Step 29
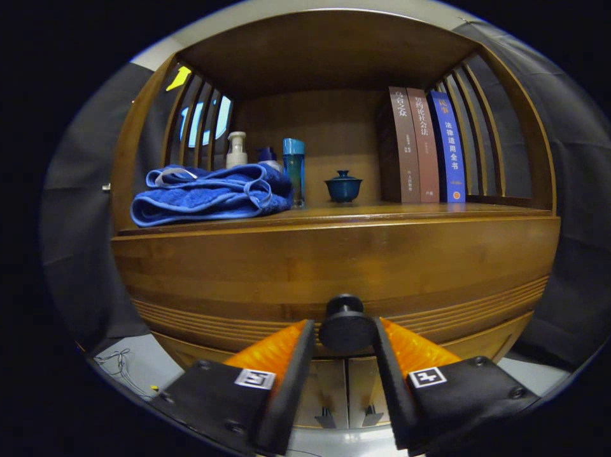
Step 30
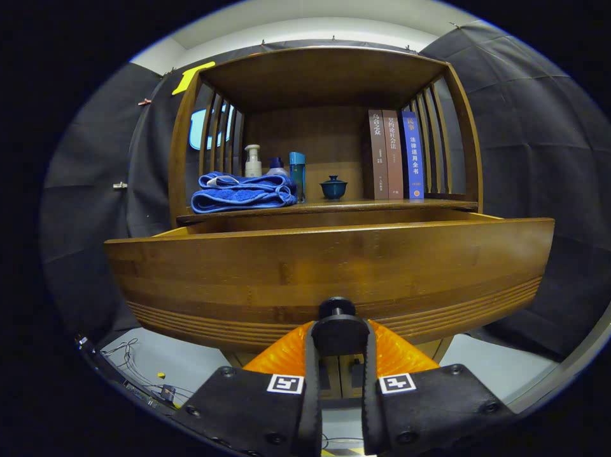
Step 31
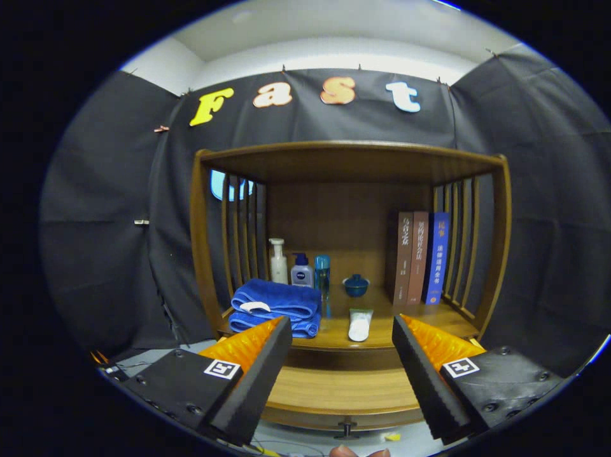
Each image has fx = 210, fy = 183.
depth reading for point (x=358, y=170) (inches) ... 17.0
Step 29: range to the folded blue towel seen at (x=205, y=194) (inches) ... 7.4
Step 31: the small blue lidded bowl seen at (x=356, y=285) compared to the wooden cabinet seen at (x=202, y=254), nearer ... wooden cabinet
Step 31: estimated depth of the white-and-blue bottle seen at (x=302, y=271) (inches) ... 21.6
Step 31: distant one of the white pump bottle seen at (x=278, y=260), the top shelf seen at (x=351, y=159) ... white pump bottle
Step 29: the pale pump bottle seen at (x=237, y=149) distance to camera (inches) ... 14.6
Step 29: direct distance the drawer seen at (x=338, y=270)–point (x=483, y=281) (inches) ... 5.6
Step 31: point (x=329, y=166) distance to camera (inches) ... 15.7
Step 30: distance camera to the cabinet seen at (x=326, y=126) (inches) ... 23.4
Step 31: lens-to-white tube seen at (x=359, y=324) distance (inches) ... 14.1
